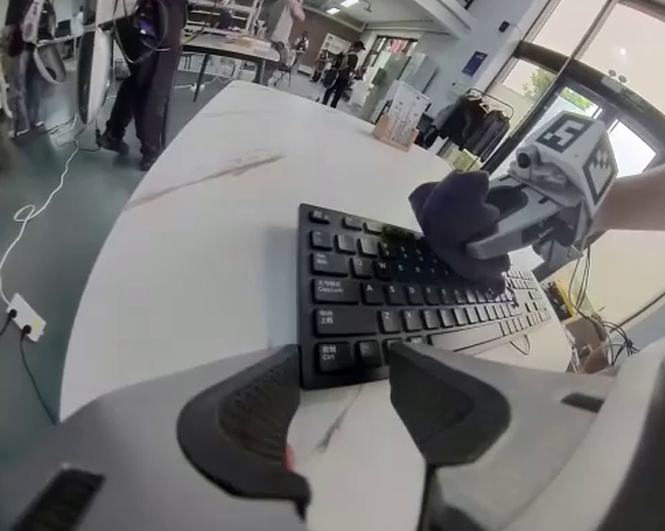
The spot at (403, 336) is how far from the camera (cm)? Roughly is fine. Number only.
13

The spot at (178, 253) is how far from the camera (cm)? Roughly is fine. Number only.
12

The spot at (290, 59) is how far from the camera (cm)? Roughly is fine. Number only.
338

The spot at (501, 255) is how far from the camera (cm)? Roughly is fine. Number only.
17

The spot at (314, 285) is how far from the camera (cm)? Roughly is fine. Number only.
12

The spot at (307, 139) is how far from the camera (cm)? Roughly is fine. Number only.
27

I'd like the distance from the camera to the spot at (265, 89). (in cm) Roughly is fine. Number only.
35

